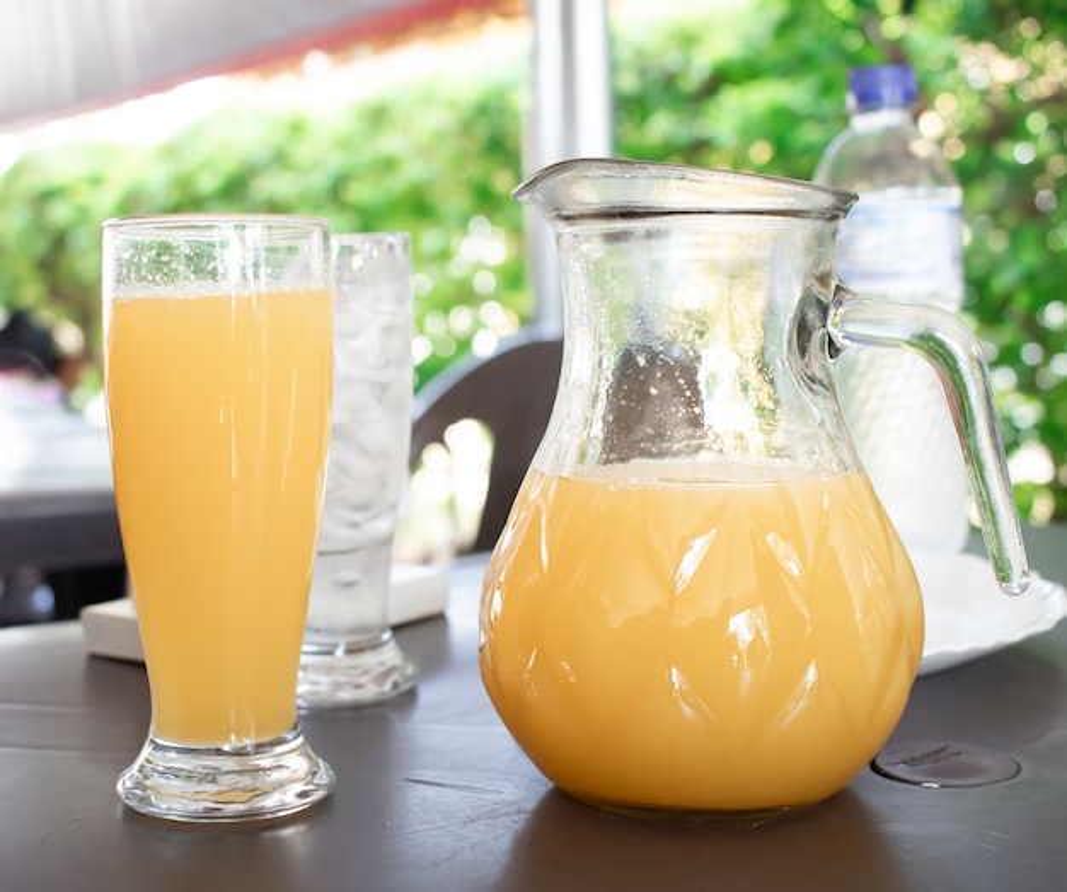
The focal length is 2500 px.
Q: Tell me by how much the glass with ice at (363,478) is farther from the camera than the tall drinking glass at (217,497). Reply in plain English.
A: 166 mm more distance.
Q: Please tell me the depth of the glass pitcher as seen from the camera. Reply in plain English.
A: That's 758 mm.
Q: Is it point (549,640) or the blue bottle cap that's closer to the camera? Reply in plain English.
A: It's point (549,640).
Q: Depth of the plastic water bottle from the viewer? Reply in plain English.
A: Roughly 1147 mm from the viewpoint.
